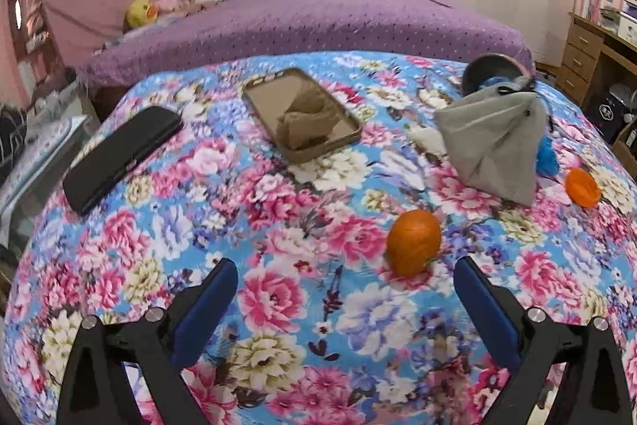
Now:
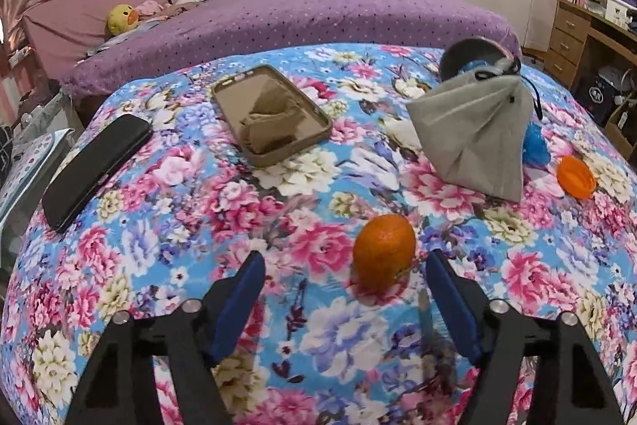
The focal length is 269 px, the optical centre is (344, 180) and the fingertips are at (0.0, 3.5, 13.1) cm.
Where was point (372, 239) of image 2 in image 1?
[403, 231]
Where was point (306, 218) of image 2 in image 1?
[340, 211]
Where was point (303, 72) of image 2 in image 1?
[333, 77]
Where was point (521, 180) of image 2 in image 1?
[533, 188]
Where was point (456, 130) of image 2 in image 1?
[477, 139]
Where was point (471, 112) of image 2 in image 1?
[491, 124]
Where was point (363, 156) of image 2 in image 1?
[391, 158]
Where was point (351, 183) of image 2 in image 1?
[382, 182]
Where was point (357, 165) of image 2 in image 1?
[387, 166]
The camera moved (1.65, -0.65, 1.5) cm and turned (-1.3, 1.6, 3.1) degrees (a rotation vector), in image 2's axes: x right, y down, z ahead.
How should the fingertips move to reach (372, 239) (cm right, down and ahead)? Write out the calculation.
In image 1: (403, 231)
Lens distortion: too large to triangulate
Depth by eye ≈ 11.8 cm
Right of the camera = (x - centre x) · depth / focal length = (372 - 344) · 11.8 / 269 = 1.2 cm
Down from the camera = (y - centre y) · depth / focal length = (239 - 180) · 11.8 / 269 = 2.6 cm
Offset = (right, down, depth) - fingertips = (1.2, 2.6, 11.8) - (0.0, 3.5, 13.1) = (1.2, -0.9, -1.3) cm
If I closed now, would that point be between the fingertips? maybe
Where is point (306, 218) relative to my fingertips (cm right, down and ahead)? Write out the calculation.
In image 1: (340, 211)
Lens distortion: small
Without the rotation = (340, 211) rotated by (1.3, -1.6, -3.1) degrees = (334, 205)
Parallax in x = 334 - 306 = 28 px
Pixels from centre = 334 - 344 = -10 px
Depth = (focal length · move right - pixels from centre · move ahead) / parallax = (269 · 1.65 - (-10) · 1.5) / 28 = (443.85 - (-15)) / 28 = 458.85 / 28 = 16.4 cm
Right of the camera = (x - centre x) · depth / focal length = (306 - 344) · 16.4 / 269 = -2.3 cm
Down from the camera = (y - centre y) · depth / focal length = (218 - 180) · 16.4 / 269 = 2.3 cm
Offset = (right, down, depth) - fingertips = (-2.3, 2.3, 16.4) - (0.0, 3.5, 13.1) = (-2.3, -1.2, 3.3) cm
If I closed now, would that point be between the fingertips? no
